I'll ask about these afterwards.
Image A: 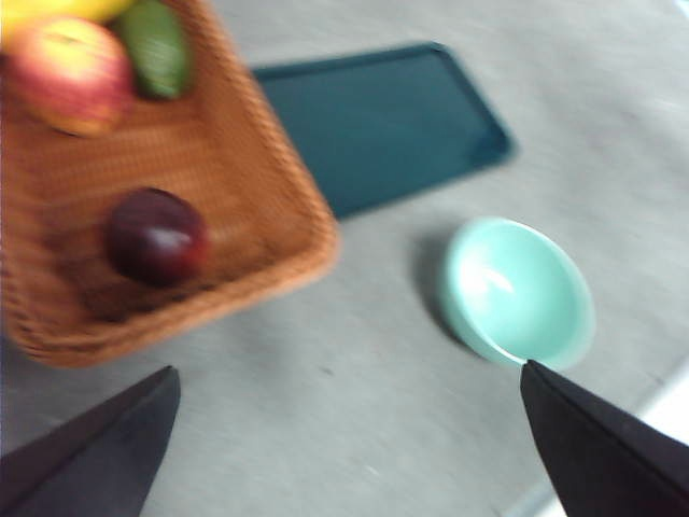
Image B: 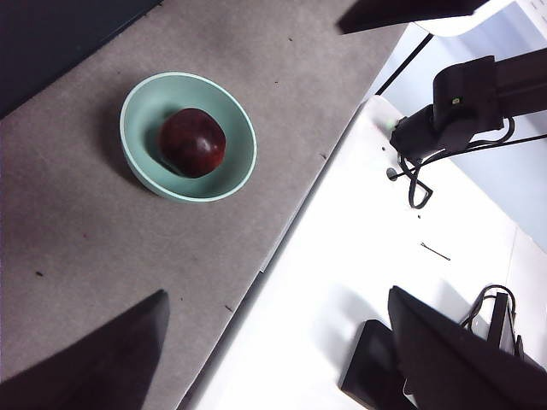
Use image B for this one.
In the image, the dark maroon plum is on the left.
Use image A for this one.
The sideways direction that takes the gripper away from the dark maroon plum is right.
